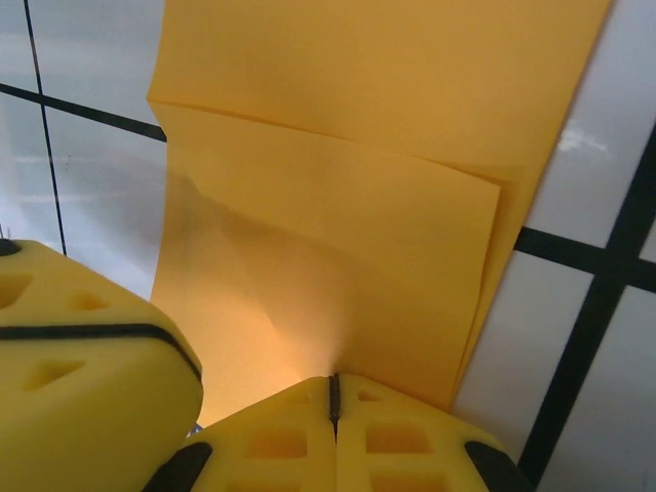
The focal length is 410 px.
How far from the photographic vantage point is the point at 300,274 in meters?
0.093

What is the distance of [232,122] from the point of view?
9.5cm

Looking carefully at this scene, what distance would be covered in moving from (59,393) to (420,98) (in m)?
0.065

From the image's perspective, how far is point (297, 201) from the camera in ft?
0.290

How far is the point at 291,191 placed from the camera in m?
0.089

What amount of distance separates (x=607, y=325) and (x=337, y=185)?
0.051 metres

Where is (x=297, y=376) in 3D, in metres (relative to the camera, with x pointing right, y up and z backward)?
(-0.008, -0.032, -0.102)

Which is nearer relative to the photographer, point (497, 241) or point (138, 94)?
point (497, 241)

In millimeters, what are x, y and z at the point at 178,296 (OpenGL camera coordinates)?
(-48, -15, -130)

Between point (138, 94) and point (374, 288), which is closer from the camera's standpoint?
point (374, 288)

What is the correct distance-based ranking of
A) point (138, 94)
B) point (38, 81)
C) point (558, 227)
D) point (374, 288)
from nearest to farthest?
point (558, 227) → point (374, 288) → point (138, 94) → point (38, 81)

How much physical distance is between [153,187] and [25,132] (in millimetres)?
109

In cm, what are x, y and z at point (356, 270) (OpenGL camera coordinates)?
(0.6, -0.4, -8.3)

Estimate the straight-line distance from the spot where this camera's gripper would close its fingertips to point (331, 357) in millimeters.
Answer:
10

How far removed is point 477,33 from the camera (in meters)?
0.059

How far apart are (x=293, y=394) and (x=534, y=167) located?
0.059 meters

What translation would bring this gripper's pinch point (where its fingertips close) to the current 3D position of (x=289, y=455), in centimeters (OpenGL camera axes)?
(-0.9, -0.2, 2.2)

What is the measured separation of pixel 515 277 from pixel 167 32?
0.100 meters

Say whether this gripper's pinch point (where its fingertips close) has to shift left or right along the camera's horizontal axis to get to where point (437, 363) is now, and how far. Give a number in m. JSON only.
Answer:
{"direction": "right", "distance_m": 0.019}

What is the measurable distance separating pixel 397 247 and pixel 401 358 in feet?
0.075

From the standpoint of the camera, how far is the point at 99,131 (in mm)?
138

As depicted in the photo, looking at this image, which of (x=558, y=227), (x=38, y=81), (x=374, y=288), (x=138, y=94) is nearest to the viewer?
(x=558, y=227)

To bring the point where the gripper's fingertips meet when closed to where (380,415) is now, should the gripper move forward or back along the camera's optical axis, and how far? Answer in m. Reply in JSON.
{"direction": "back", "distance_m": 0.022}

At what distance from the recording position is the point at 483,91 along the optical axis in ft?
0.197

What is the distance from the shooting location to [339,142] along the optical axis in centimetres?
7.8

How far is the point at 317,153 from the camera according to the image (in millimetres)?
82

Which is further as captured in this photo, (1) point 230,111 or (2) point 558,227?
(1) point 230,111
